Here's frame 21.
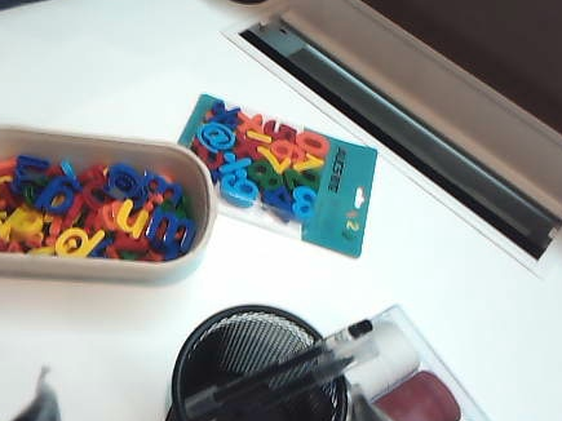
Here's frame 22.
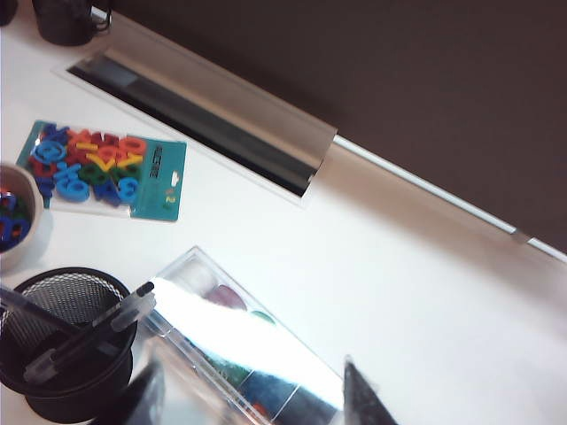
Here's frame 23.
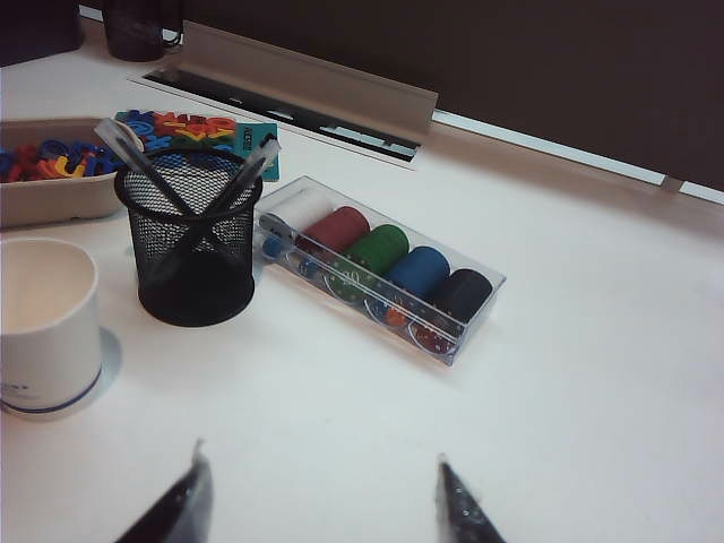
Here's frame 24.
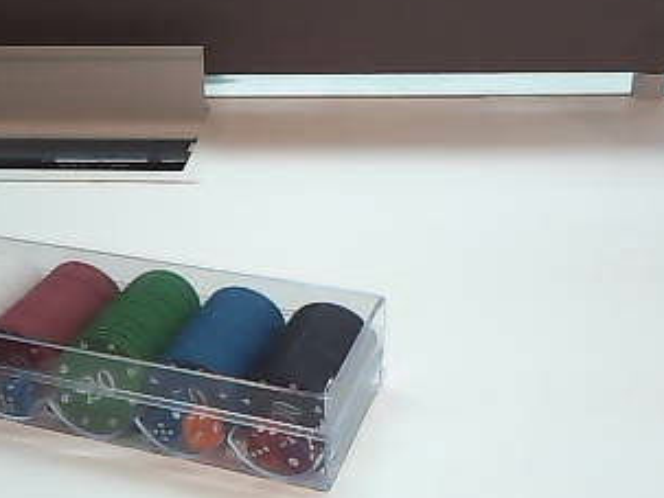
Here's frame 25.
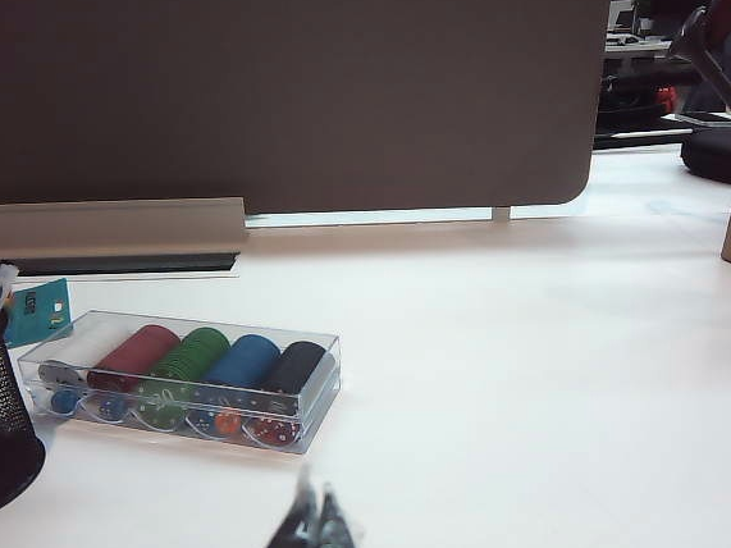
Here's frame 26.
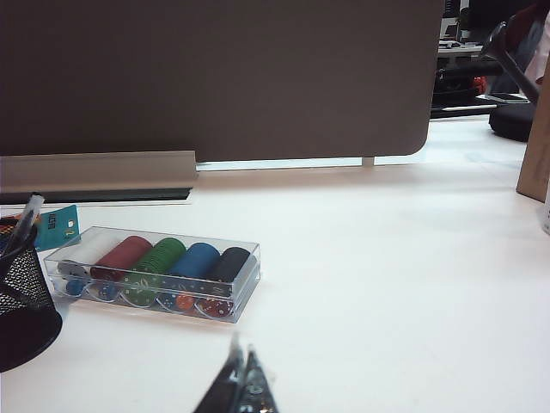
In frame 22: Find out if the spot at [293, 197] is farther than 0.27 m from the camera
yep

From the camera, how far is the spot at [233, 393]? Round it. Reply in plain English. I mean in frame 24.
The camera is 0.37 m from the spot at [233, 393].

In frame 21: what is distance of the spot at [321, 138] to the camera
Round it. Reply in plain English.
Depth: 0.54 m.

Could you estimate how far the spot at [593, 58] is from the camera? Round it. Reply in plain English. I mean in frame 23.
Maybe 0.60 m.

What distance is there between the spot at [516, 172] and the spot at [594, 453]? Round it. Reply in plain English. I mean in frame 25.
0.43 m or so.

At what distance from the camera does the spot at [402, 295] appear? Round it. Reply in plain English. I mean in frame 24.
Roughly 0.50 m from the viewpoint.

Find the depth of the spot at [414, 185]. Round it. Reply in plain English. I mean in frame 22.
It's about 0.62 m away.

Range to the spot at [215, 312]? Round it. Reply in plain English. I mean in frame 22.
Estimated at 0.37 m.

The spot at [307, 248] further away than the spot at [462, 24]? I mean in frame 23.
nope

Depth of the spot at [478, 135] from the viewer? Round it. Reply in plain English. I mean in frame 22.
I'd estimate 0.52 m.

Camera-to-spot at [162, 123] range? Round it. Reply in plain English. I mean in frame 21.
I'd estimate 0.52 m.

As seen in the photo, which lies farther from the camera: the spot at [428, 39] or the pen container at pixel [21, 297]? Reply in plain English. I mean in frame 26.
I'd go with the spot at [428, 39].

